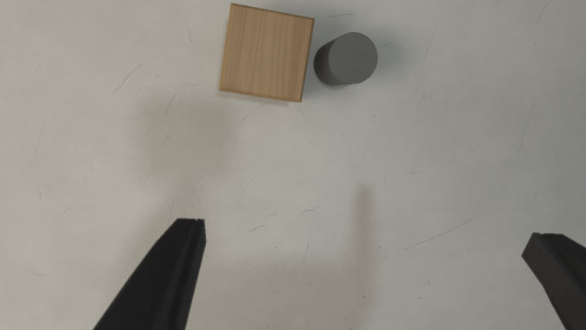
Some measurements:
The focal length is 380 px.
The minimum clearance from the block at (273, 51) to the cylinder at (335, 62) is 1.4 cm.
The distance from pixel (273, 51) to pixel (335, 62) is 4.1 cm.
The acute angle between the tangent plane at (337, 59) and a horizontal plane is 0°.
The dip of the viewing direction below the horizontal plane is 76°.
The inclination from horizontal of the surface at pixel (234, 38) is 0°.
